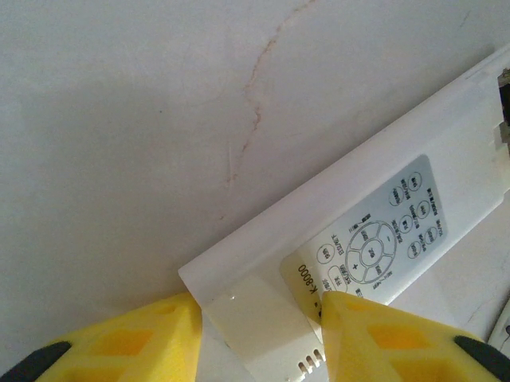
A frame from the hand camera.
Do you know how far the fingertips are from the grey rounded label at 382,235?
4.4 centimetres

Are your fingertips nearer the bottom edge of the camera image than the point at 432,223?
Yes

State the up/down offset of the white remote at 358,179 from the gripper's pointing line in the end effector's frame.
Up by 3.5 centimetres

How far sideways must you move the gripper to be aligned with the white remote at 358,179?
Right by 2.9 centimetres

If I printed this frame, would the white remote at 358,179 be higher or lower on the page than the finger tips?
Higher

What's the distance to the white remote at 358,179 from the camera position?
9.2 centimetres

